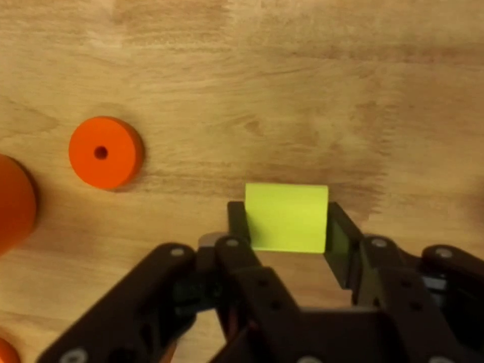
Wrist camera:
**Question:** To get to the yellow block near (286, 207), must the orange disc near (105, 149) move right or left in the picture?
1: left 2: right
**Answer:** 2

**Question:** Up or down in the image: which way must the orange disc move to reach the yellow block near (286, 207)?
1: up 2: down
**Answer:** 2

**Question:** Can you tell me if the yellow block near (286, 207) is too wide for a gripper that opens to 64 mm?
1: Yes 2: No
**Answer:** 2

